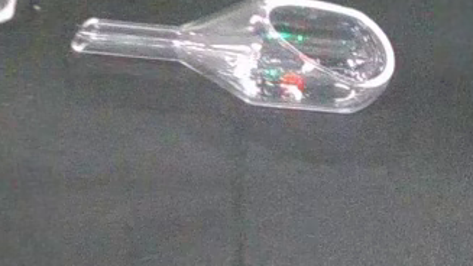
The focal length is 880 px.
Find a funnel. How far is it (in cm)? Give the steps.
Pixel: (298, 54)
Endpoints: (76, 36), (393, 61)
Size in the image = sqrt((393 - 76)**2 + (61 - 36)**2) = 318 px
Real size ~ 11.2 cm
Distance = focal length * real size / size in the image = 880 * 11.2 / 318 = 31.0 cm
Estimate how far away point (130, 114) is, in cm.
30.1
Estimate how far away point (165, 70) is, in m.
0.31
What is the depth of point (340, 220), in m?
0.29
